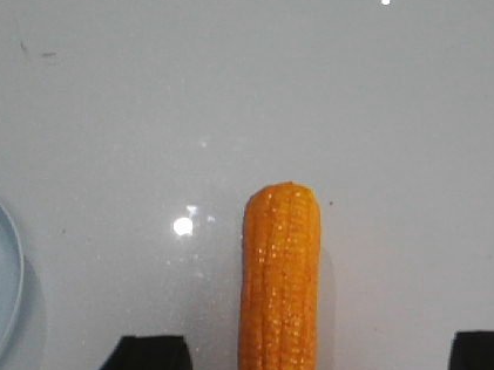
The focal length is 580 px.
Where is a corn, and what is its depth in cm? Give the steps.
Location: (281, 220)
Edge pixels: (241, 306), (316, 309)
Size in pixels = √((316 − 241)² + (309 − 306)²) = 75 px
Physical size ≈ 3.8 cm
Depth = focal length × physical size / size in pixels = 580 × 3.8 / 75 = 29.4 cm
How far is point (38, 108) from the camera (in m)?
0.400
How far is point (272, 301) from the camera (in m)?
0.284
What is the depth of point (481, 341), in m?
0.108
